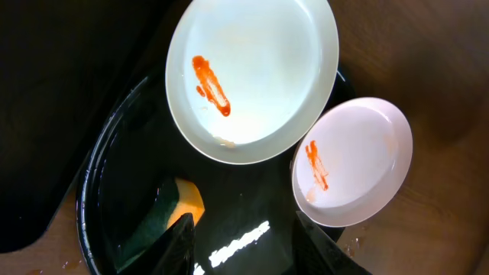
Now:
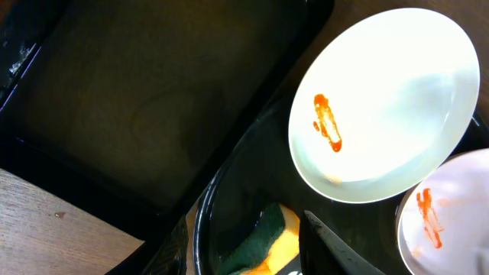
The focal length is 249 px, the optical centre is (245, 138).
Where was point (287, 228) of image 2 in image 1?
[181, 201]
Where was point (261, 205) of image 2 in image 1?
[158, 182]
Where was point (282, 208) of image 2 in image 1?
[178, 182]
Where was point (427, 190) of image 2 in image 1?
[313, 142]
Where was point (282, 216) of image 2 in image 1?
[176, 190]
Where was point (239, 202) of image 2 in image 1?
[130, 183]
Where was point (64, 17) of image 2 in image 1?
out of view
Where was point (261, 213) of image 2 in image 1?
[158, 190]
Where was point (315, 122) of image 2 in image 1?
[198, 87]
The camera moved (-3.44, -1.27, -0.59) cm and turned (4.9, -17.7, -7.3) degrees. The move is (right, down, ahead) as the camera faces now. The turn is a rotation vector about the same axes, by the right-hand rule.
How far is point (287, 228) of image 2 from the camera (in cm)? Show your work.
In image 1: (181, 201)
Lens distortion: small
Corrected for the turn = (181, 201) rotated by (-4.9, 17.7, 7.3) degrees = (250, 218)
Shift in x = 250 − 287 = -37 px
Pixels from centre = 250 − 245 = 5 px
Depth = (focal length × move right − pixels from centre × move ahead) ÷ shift = (249 × (-3.44) − 5 × (-0.59)) ÷ (-37) = (-856.56 − (-2.95)) ÷ (-37) = -853.61 ÷ (-37) = 23.1 cm
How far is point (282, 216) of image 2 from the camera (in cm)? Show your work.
In image 1: (176, 190)
Lens distortion: small
Corrected for the turn = (176, 190) rotated by (-4.9, 17.7, 7.3) degrees = (247, 206)
Shift in x = 247 − 282 = -35 px
Pixels from centre = 247 − 245 = 2 px
Depth = (focal length × move right − pixels from centre × move ahead) ÷ shift = (249 × (-3.44) − 2 × (-0.59)) ÷ (-35) = (-856.56 − (-1.18)) ÷ (-35) = -855.38 ÷ (-35) = 24.4 cm
